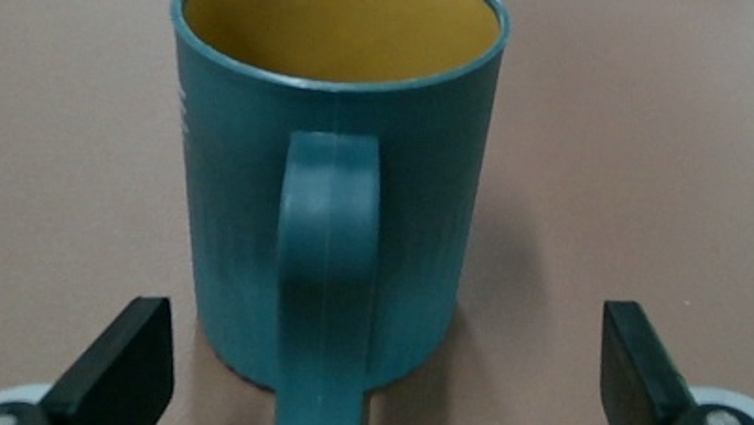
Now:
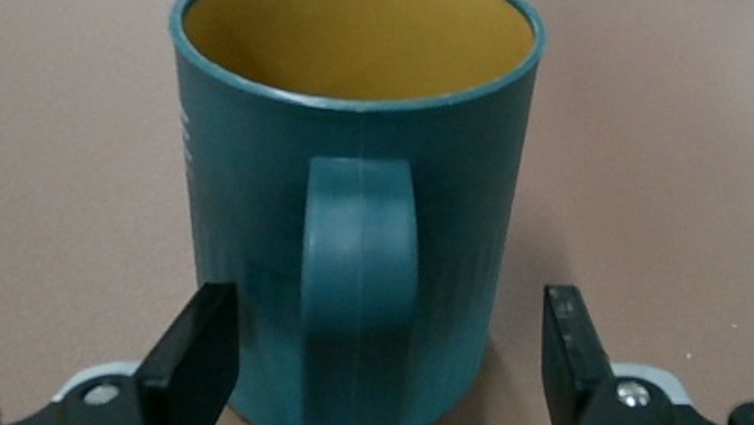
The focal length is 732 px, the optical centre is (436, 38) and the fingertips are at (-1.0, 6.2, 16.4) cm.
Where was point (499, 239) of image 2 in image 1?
[465, 212]
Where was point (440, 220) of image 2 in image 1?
[409, 192]
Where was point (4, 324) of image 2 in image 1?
[15, 278]
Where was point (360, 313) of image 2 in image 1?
[327, 272]
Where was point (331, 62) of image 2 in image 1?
[315, 48]
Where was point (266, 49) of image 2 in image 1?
[257, 35]
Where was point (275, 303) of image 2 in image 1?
[256, 261]
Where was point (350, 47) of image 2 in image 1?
[334, 35]
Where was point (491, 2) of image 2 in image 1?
out of view
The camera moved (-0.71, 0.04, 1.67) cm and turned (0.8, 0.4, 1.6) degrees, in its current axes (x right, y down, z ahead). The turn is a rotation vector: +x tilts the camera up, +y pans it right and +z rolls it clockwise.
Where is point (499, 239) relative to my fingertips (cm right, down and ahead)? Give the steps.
Same point in image 1: (465, 212)
Lens distortion: small
With the camera's turn undone = (465, 212) rotated by (-0.8, -0.4, -1.6) degrees = (465, 222)
Parallax in x = 465 - 499 = -34 px
Pixels from centre = 465 - 436 = 29 px
Depth = (focal length * move right - pixels from centre * move ahead) / parallax = (732 * (-0.71) - 29 * 1.67) / (-34) = (-519.72 - 48.43) / (-34) = -568.15 / (-34) = 16.7 cm
Right of the camera = (x - centre x) * depth / focal length = (499 - 436) * 16.7 / 732 = 1.4 cm
Down from the camera = (y - centre y) * depth / focal length = (239 - 38) * 16.7 / 732 = 4.6 cm
Offset = (right, down, depth) - fingertips = (1.4, 4.6, 16.7) - (-1.0, 6.2, 16.4) = (2.4, -1.6, 0.3) cm
Would closing now pinch that exact spot? maybe
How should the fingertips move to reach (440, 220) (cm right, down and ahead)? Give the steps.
Same point in image 1: (409, 192)
Lens distortion: small
With the camera's turn undone = (409, 192) rotated by (-0.8, -0.4, -1.6) degrees = (408, 204)
Parallax in x = 408 - 440 = -32 px
Pixels from centre = 408 - 436 = -28 px
Depth = (focal length * move right - pixels from centre * move ahead) / parallax = (732 * (-0.71) - (-28) * 1.67) / (-32) = (-519.72 - (-46.76)) / (-32) = -472.96 / (-32) = 14.8 cm
Right of the camera = (x - centre x) * depth / focal length = (440 - 436) * 14.8 / 732 = 0.1 cm
Down from the camera = (y - centre y) * depth / focal length = (220 - 38) * 14.8 / 732 = 3.7 cm
Offset = (right, down, depth) - fingertips = (0.1, 3.7, 14.8) - (-1.0, 6.2, 16.4) = (1.1, -2.5, -1.6) cm
Would closing now pinch that exact spot? no
